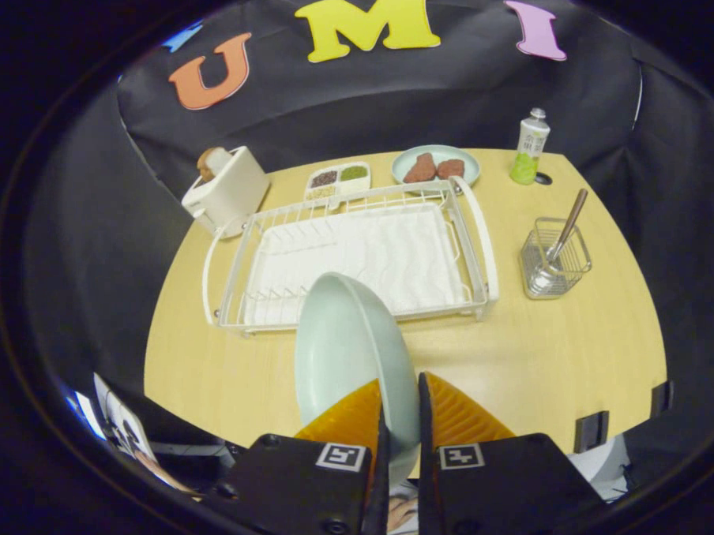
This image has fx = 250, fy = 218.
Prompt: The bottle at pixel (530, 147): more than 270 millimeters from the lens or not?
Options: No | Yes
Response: Yes

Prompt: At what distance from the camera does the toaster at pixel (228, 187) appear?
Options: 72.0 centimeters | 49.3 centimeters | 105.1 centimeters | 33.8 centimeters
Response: 49.3 centimeters

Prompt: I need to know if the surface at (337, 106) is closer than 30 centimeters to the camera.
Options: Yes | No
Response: No

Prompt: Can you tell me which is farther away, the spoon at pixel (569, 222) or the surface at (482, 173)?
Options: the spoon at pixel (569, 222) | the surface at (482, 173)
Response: the surface at (482, 173)

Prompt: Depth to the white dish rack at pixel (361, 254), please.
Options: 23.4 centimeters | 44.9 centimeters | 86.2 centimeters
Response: 44.9 centimeters

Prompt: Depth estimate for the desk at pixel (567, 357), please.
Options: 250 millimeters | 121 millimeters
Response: 250 millimeters

